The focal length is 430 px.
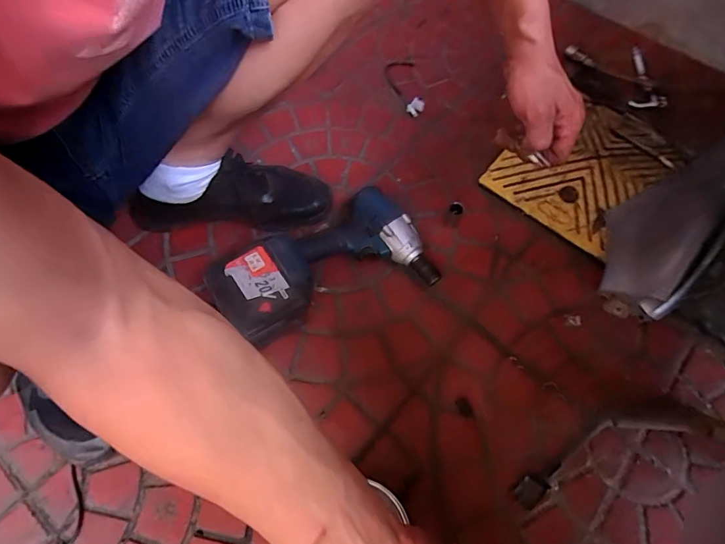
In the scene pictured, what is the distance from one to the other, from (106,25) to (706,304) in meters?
0.747

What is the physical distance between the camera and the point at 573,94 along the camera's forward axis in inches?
18.11

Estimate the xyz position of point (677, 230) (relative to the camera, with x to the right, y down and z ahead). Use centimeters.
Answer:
(43.3, -5.8, 61.0)

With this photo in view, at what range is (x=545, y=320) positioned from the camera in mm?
601

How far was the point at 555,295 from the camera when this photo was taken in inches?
24.29

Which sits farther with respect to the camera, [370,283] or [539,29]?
[370,283]

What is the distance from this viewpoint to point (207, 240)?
24.96 inches

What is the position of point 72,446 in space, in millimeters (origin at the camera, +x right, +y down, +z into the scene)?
(-311, 187, 458)

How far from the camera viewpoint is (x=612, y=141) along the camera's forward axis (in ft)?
2.425

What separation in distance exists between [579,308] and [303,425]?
1.512 ft

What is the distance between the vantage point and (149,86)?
38.8 centimetres

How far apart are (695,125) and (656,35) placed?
10.62 inches

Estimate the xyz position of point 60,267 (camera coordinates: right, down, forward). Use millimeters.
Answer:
(-148, -2, 210)

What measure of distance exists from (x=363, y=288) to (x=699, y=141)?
0.647 m

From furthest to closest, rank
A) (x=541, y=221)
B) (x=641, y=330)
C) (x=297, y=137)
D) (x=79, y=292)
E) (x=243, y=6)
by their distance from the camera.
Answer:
(x=297, y=137)
(x=541, y=221)
(x=641, y=330)
(x=243, y=6)
(x=79, y=292)

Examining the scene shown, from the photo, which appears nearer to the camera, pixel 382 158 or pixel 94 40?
pixel 94 40

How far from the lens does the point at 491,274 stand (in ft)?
2.095

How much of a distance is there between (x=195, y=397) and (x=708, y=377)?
646 millimetres

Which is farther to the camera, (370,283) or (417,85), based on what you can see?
(417,85)

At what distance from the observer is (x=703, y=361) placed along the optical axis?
591 mm

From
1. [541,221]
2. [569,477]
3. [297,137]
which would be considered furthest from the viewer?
[297,137]

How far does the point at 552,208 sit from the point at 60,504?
29.08 inches

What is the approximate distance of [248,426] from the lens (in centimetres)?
27.5
